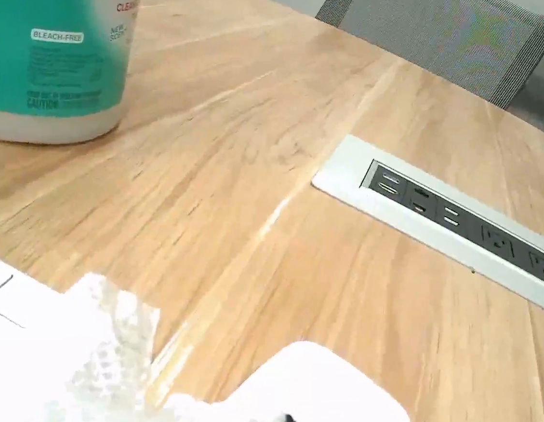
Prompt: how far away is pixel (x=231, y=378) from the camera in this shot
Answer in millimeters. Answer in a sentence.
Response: Pixel (x=231, y=378) sits about 165 millimeters away.

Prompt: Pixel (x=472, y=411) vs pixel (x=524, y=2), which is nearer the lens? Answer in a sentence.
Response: The closer one is pixel (x=472, y=411).

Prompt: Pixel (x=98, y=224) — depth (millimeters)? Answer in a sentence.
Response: It's 212 millimeters away.

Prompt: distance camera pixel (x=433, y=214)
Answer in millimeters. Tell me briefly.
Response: Maybe 342 millimeters.

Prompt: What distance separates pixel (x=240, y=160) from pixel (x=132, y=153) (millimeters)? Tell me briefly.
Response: Best guess: 70 millimeters.

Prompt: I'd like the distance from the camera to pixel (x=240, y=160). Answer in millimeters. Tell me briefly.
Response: About 309 millimeters from the camera.

